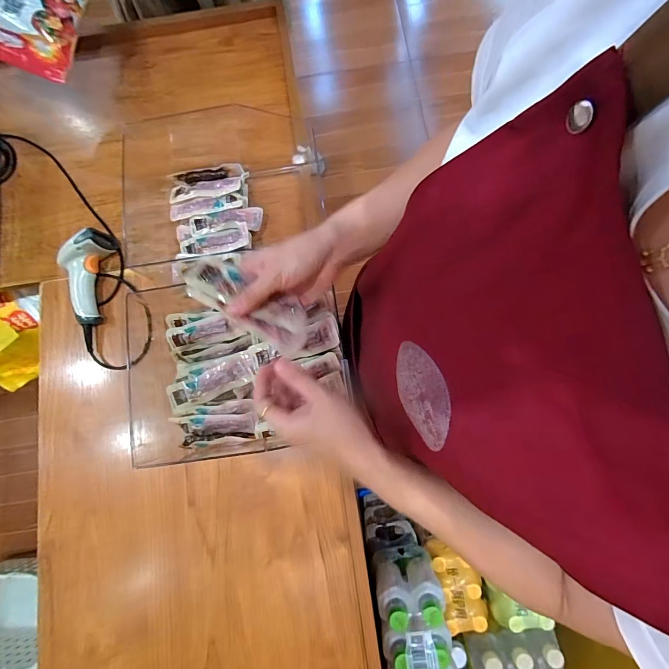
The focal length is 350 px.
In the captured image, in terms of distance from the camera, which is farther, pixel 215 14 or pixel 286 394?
pixel 215 14

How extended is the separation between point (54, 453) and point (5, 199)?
471 mm

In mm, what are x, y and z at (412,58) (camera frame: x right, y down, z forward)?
(350, -1228, 1578)

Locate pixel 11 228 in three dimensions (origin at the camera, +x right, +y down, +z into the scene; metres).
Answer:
(-0.577, -0.190, 0.633)

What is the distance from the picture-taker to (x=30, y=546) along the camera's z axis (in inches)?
48.54

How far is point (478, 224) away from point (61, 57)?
721 millimetres

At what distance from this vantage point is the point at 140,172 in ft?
2.071

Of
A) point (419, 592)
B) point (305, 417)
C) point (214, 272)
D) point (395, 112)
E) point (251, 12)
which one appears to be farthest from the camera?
point (395, 112)

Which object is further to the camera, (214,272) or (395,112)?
(395,112)

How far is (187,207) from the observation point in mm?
575

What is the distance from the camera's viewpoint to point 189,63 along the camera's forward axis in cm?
68.2

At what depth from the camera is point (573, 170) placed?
154mm

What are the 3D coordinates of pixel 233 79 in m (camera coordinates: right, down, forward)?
(-0.191, -0.485, 0.672)

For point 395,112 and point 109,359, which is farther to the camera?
point 395,112

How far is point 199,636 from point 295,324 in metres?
0.490

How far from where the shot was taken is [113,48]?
0.677 m

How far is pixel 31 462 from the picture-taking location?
1.301 meters

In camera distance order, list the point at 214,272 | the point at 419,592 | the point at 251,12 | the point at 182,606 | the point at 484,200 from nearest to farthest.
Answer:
the point at 484,200, the point at 214,272, the point at 182,606, the point at 419,592, the point at 251,12

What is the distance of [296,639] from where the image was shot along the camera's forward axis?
0.511m

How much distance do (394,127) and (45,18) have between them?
1230 mm

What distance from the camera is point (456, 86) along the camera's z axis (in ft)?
5.035

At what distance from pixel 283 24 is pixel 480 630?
1241 mm

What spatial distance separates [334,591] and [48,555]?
1.426 ft
